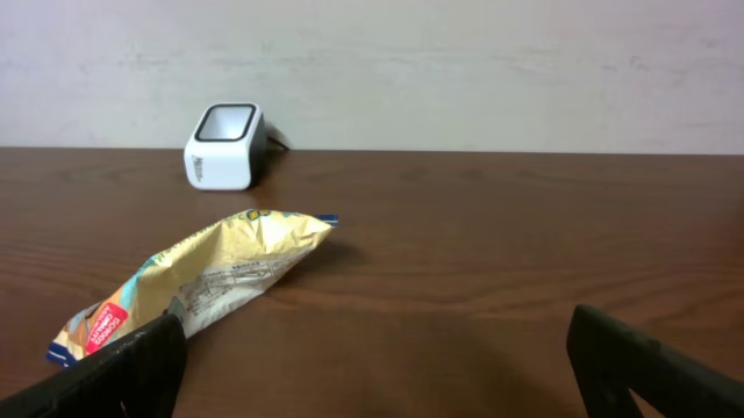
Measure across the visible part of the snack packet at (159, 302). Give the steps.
True size ≈ 21.1 cm
Opposite edges: (58, 363), (306, 215)
Size in the image = sqrt((306 - 58)^2 + (363 - 215)^2) = 289 px
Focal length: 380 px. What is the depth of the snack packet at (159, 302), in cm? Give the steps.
Depth = focal length * true size / size in the image = 380 * 21.1 / 289 = 27.7 cm
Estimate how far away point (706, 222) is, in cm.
41.3
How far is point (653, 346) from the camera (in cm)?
6.9
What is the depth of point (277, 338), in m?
0.299
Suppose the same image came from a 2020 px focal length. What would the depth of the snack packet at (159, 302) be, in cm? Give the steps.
Depth = focal length * true size / size in the image = 2020 * 21.1 / 289 = 147.5 cm
